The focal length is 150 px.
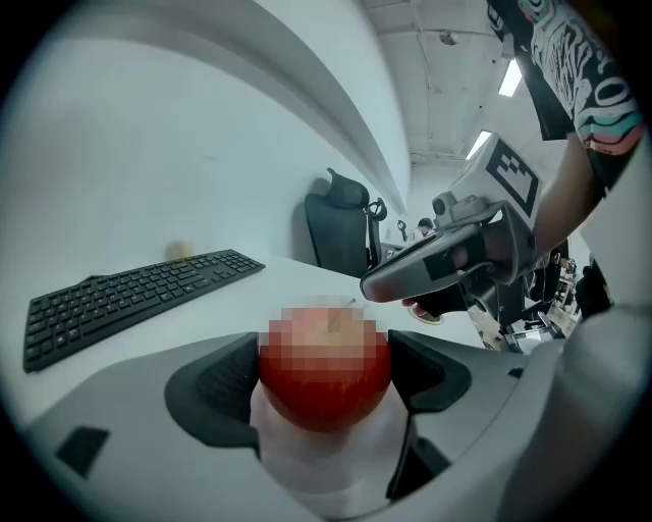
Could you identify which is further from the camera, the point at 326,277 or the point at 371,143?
the point at 371,143

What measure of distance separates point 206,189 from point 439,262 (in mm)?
507

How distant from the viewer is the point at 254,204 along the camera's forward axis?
18.62 inches

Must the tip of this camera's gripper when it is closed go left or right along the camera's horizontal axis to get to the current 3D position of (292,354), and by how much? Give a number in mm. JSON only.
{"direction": "left", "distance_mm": 25}

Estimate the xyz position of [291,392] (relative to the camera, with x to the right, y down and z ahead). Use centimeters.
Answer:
(-1.7, 6.4, 6.0)

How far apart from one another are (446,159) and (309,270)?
4.853 meters

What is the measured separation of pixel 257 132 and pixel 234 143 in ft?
0.327

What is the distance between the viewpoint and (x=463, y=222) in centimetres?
11.1

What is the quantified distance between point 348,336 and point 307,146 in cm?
78.1

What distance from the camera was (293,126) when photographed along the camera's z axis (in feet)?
1.700

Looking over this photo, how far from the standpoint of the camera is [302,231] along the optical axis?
0.714 m

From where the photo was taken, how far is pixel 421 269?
10.5cm

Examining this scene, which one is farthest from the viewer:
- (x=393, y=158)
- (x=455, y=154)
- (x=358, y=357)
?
(x=455, y=154)

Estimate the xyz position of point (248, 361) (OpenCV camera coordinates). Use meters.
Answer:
(-0.045, 0.058, 0.073)

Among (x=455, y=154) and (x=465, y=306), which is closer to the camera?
(x=465, y=306)

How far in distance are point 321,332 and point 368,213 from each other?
1098 mm

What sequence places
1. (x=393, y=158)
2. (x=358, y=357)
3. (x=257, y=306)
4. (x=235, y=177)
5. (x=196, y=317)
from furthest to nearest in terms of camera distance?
(x=393, y=158) → (x=235, y=177) → (x=257, y=306) → (x=196, y=317) → (x=358, y=357)

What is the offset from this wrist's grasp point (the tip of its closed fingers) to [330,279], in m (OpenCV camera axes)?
(0.001, -0.003, 0.273)

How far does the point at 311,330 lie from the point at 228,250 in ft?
1.335

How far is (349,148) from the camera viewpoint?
3.109ft

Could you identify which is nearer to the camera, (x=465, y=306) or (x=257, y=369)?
(x=257, y=369)

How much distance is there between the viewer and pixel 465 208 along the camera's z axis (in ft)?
0.360

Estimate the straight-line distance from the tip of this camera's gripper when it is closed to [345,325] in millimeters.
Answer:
30

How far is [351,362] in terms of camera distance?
6.5 centimetres

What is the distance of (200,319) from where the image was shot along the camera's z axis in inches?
6.50

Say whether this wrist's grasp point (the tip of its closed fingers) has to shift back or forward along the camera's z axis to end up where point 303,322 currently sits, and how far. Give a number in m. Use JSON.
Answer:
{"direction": "back", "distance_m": 0.027}

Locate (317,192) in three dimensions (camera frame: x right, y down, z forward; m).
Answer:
(-0.050, -0.346, 0.749)
